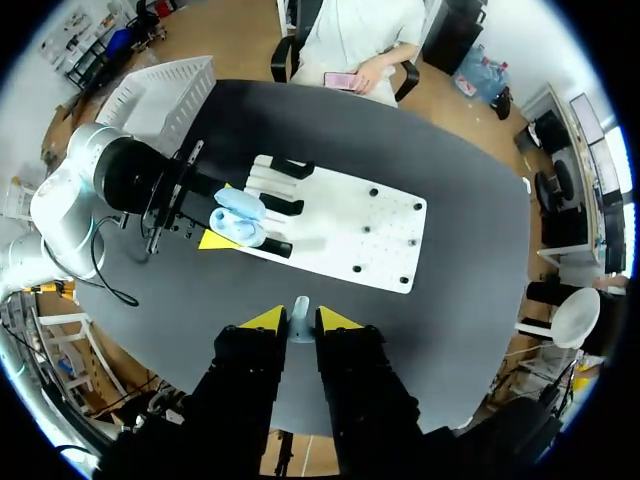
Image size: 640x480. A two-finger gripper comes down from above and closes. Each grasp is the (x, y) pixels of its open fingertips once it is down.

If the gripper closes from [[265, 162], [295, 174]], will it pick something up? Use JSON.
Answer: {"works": false, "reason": "finger_hits_object"}

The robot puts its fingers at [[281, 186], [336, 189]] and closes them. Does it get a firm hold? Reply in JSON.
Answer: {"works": false, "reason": "slips"}

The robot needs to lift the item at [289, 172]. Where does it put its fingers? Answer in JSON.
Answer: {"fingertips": [[289, 183], [296, 159]]}

